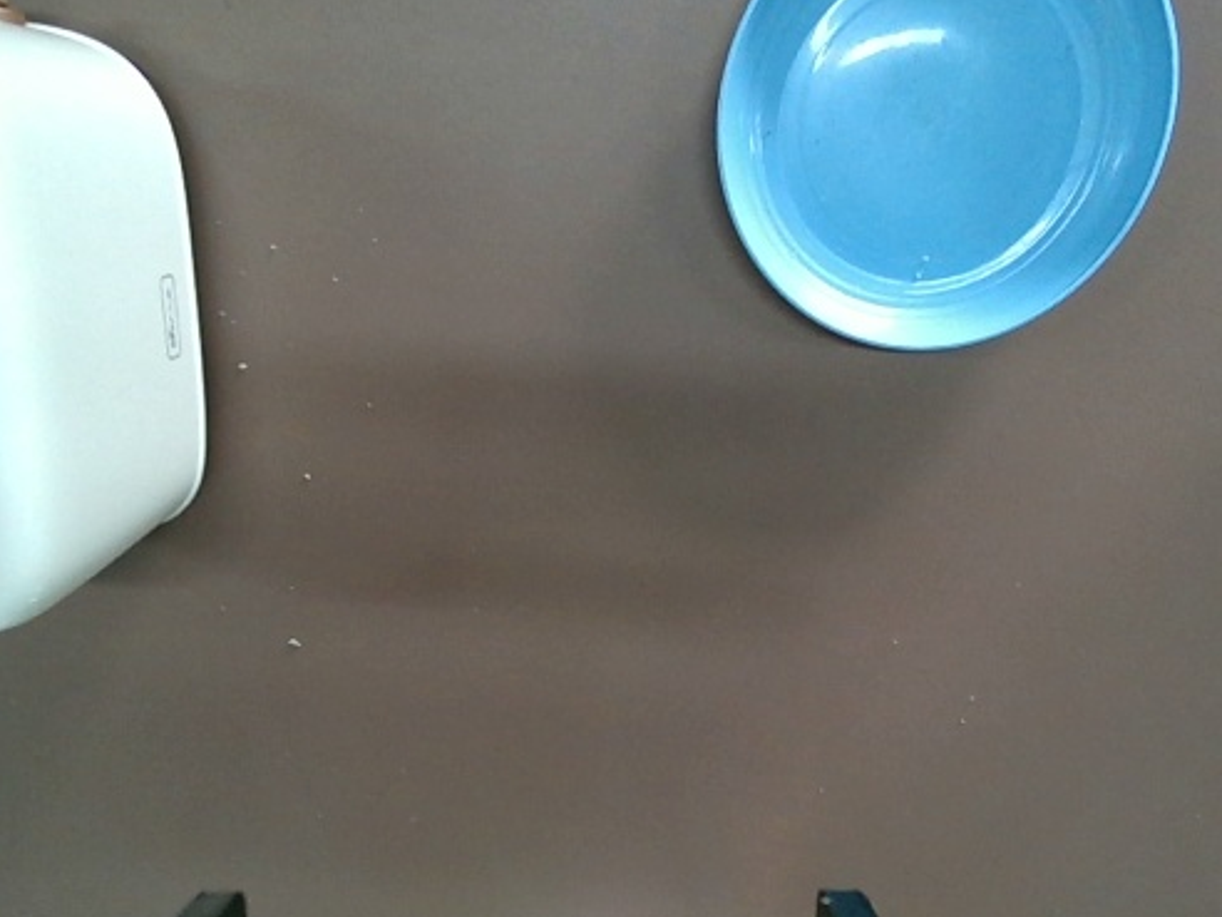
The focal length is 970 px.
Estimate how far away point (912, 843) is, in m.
0.599
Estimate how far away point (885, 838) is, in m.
0.597
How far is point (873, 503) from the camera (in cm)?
51.2
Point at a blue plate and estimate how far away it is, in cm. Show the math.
Pixel: (945, 127)
Edge pixels: (719, 145), (1166, 145)
Apparent size = 1166 - 719 = 447 px
Actual size ≈ 19.6 cm
Depth = focal length · actual size / apparent size = 970 · 19.6 / 447 = 42.5 cm
